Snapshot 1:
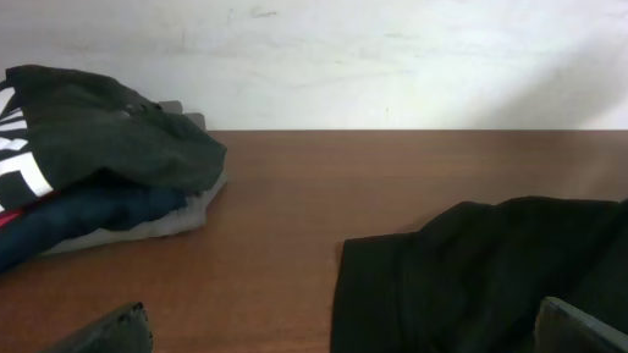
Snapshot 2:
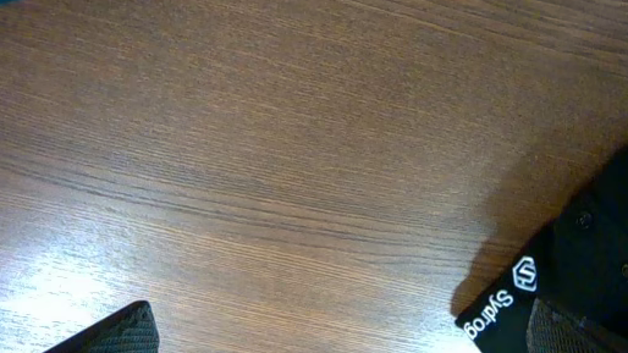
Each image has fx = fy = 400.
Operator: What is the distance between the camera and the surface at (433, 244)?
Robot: approximately 11.4 inches
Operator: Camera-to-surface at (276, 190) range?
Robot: approximately 11.3 inches
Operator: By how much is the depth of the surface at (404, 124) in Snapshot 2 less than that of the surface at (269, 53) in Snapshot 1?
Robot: 12.3 inches
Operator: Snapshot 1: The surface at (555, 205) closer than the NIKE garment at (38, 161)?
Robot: nope
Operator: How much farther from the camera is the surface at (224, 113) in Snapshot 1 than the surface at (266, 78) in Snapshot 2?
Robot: 14.1 inches
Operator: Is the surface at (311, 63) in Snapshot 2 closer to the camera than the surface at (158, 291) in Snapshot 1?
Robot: yep
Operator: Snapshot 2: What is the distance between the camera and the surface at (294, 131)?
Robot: approximately 10.8 inches
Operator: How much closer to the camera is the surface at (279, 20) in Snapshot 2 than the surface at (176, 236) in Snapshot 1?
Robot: 5.8 inches
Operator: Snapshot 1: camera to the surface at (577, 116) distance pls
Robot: approximately 25.0 inches
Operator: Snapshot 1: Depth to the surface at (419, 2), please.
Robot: approximately 21.6 inches
